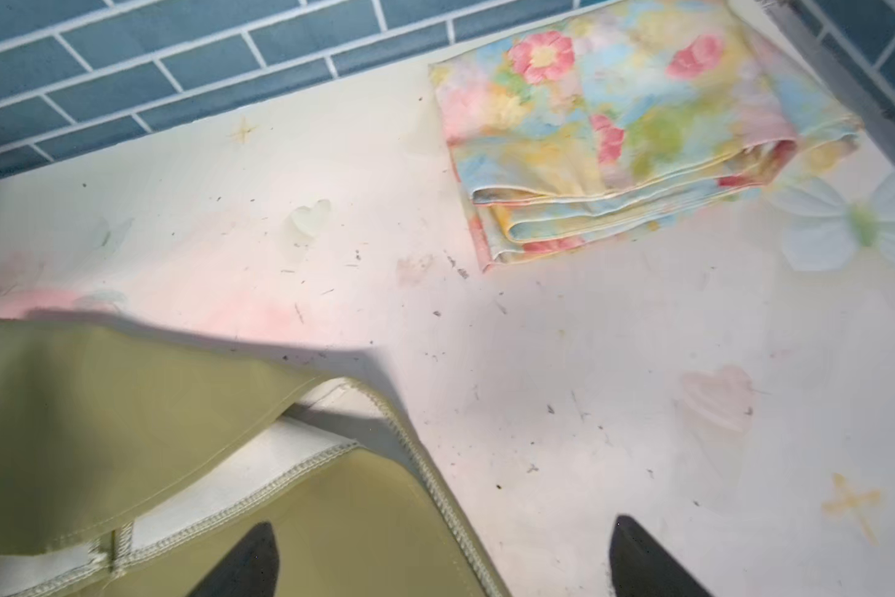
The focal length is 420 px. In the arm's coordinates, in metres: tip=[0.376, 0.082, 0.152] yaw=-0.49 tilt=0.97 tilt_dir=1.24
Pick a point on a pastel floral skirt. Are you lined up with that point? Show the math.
Pastel floral skirt: at (623, 133)
Going straight down, the gripper lands at: (495, 538)
Gap right in the picture ≈ 0.108 m
Gap up in the picture ≈ 0.230 m
Picture right, in the arm's axes = (cos(yaw), sin(yaw)) = (cos(-0.49), sin(-0.49)) = (0.882, -0.471)
Picture up, in the arm's axes = (-sin(yaw), cos(yaw)) = (0.471, 0.882)
Move = gap right × picture right + gap up × picture up = 0.108 × (0.882, -0.471) + 0.230 × (0.471, 0.882) = (0.204, 0.152) m
Goal = tip + move = (0.376, 0.082) + (0.204, 0.152) = (0.580, 0.234) m
Distance to move = √(0.204² + 0.152²) = 0.254 m
Lined up (within 0.02 m)? 0.254 ≥ 0.02, so no
